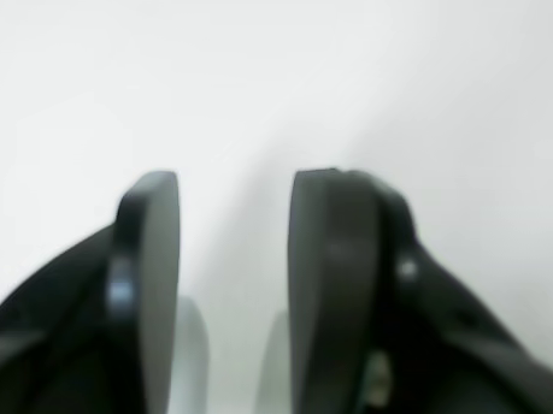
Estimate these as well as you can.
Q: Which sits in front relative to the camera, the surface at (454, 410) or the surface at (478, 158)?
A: The surface at (454, 410) is nearer the lens.
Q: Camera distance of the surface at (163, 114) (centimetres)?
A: The camera is 18.6 cm from the surface at (163, 114).
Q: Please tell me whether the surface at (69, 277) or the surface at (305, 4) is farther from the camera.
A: It would be the surface at (305, 4).
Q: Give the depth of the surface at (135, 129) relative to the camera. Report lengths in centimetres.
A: Somewhere near 18.5 cm.
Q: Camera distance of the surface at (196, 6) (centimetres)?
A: Roughly 19.0 cm.
